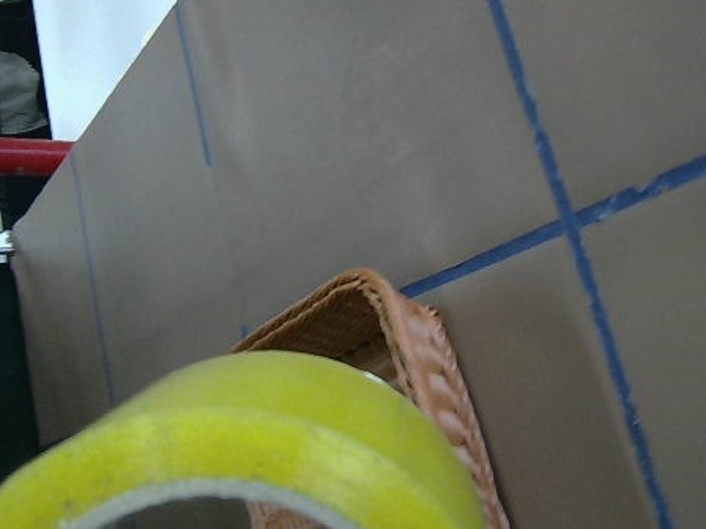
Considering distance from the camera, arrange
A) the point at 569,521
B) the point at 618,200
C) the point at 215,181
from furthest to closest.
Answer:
the point at 215,181, the point at 569,521, the point at 618,200

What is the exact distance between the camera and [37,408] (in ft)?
4.467

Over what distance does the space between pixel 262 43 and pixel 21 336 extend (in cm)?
96.0

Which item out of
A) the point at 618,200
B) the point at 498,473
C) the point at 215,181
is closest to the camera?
the point at 618,200

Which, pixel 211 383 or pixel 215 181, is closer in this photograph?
pixel 211 383

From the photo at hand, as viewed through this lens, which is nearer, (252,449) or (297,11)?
(252,449)

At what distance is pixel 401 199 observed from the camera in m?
0.531

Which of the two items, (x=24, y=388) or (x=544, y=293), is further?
(x=24, y=388)

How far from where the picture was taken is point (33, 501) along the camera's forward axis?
115mm

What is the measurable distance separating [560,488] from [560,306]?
0.110 m

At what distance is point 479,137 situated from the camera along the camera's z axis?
46.6 centimetres

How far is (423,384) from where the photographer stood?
43.1cm

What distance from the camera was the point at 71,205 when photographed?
3.751ft

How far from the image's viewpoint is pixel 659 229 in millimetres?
370

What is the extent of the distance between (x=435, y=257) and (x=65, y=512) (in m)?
0.407

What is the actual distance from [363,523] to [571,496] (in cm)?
35.5

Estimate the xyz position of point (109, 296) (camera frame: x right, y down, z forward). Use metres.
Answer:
(-0.334, 0.044, 1.033)

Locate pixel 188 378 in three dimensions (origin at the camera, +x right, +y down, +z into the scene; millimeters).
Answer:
(-29, 20, 132)

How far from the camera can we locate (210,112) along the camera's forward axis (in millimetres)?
761

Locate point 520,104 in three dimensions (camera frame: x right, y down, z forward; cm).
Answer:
(10.3, -9.8, 43.7)

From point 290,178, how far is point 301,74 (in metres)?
0.091

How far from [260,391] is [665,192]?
306mm

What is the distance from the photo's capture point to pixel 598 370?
0.406 meters
